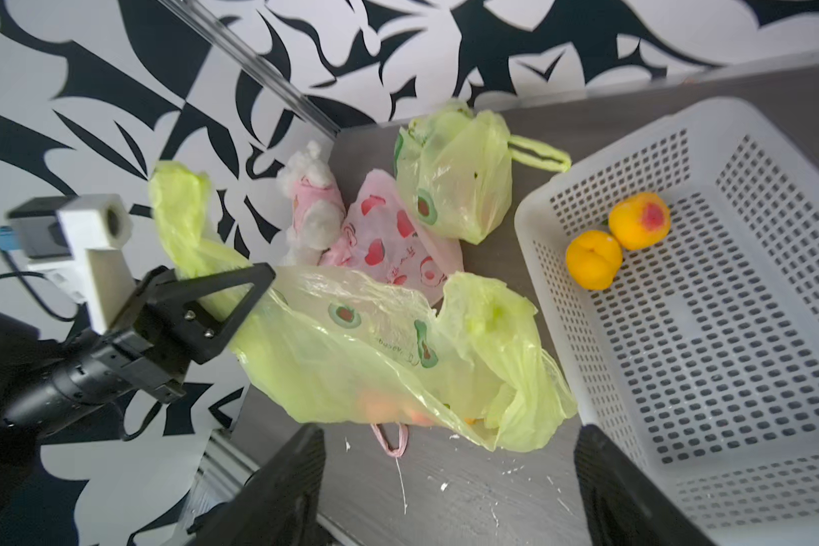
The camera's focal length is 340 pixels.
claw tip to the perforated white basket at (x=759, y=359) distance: 16 inches
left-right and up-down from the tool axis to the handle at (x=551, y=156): 4 inches right, 0 inches up
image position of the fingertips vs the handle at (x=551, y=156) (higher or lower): lower
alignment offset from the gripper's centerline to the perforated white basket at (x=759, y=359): 12 inches right, 6 inches down
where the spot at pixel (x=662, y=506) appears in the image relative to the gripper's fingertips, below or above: below
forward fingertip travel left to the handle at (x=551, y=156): 13 inches
